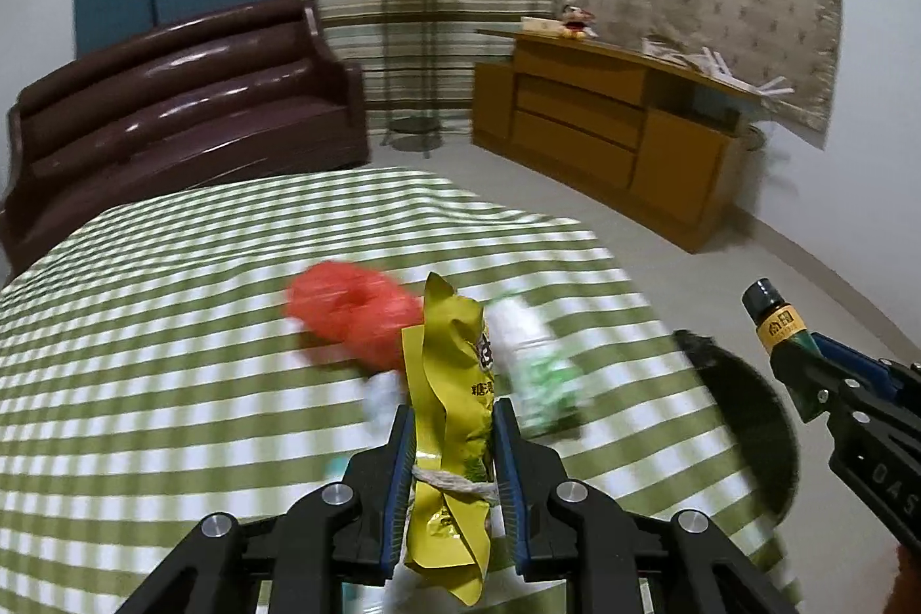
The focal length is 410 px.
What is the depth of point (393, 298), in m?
0.19
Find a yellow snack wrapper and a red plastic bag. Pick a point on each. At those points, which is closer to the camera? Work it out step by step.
Yellow snack wrapper: pixel (451, 401), depth ~ 10.5 cm
Red plastic bag: pixel (351, 318), depth ~ 19.6 cm
Comparison: 10.5 < 19.6
Answer: yellow snack wrapper
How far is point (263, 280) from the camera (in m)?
0.27
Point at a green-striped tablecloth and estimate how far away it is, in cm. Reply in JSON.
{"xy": [119, 401], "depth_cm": 18.1}
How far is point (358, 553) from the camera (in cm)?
6.3
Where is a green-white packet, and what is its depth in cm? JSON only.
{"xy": [539, 375], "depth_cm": 18.2}
